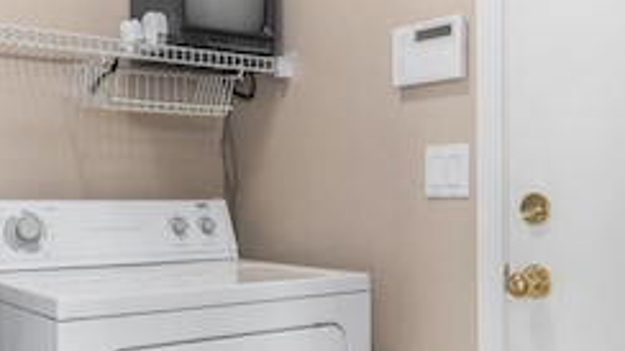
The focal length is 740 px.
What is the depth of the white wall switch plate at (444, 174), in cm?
161.5
